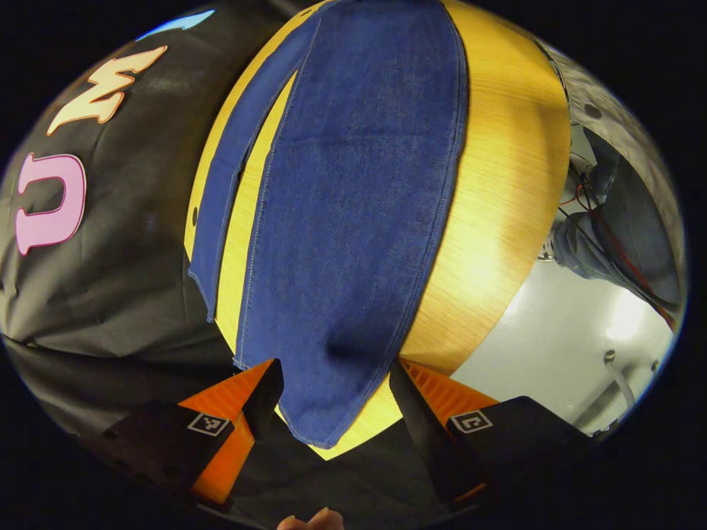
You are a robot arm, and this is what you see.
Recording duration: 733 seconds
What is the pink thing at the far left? A letter U
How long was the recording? The recording lasted 733 seconds.
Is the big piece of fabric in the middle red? No, it's dark blue.
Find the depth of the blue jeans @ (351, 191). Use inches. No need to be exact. 6 inches
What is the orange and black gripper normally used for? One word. Grasping
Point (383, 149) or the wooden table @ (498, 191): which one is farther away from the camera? point (383, 149)
